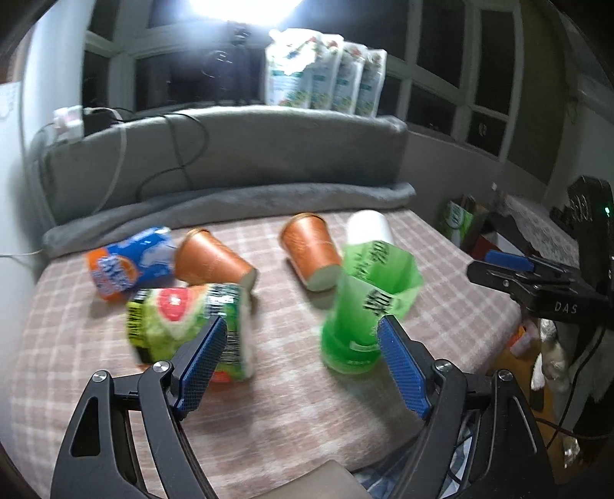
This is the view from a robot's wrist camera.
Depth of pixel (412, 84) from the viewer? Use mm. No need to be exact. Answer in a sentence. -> It's 1121 mm away.
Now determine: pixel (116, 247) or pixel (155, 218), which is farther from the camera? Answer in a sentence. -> Pixel (155, 218) lies farther out.
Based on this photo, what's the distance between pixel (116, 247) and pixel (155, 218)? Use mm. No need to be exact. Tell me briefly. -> 138 mm or so.
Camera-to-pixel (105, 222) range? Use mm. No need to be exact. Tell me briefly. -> Approximately 307 mm.
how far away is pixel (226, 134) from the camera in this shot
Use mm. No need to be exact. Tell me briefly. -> Approximately 359 mm.
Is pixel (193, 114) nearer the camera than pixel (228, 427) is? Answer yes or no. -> No.
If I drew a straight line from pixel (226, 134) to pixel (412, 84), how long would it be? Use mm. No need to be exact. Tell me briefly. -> Just about 1453 mm.
